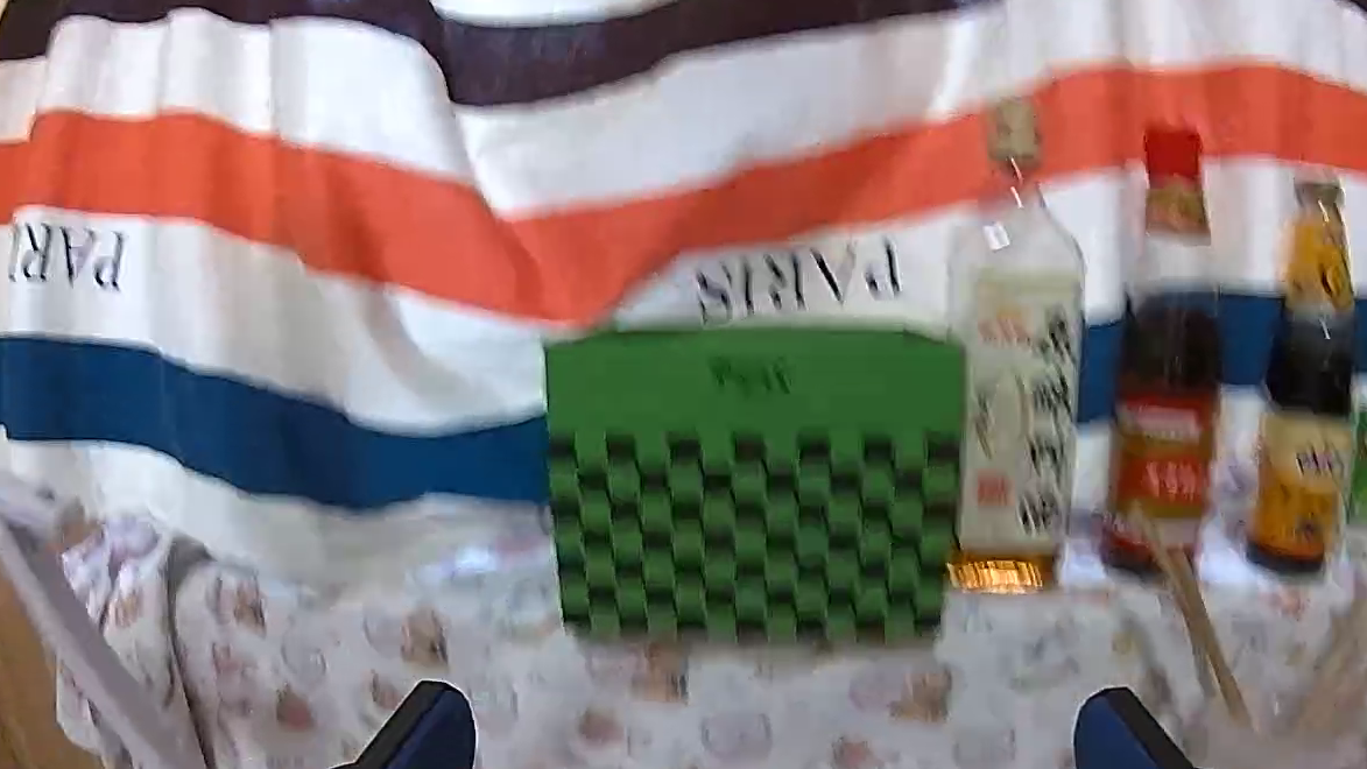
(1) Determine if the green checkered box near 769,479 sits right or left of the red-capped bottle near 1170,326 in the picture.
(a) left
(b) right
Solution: a
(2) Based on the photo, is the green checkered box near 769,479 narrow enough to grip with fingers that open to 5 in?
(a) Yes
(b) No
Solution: b
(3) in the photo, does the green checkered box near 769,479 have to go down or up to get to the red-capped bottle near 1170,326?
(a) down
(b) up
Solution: b
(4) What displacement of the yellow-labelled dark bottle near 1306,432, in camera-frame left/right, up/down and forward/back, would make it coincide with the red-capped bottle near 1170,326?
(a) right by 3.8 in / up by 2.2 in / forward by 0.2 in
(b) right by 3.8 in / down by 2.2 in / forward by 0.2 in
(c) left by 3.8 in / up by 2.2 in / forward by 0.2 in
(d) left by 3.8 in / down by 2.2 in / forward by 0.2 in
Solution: c
